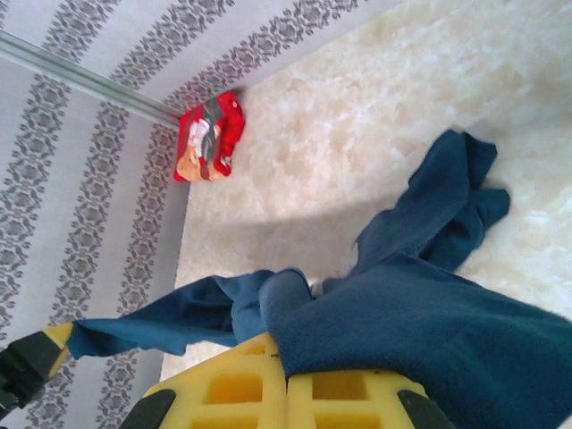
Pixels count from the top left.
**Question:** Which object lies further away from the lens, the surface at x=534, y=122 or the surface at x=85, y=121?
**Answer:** the surface at x=85, y=121

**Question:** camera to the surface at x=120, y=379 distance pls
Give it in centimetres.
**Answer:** 81.5 cm

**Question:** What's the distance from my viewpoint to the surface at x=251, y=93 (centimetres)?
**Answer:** 80.0 cm

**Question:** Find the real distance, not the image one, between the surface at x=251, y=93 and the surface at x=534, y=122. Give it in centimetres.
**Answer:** 57.8 cm

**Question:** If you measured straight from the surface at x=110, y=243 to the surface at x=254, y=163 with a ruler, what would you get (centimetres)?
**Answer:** 40.4 cm

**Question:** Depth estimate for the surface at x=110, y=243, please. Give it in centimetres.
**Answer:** 82.9 cm

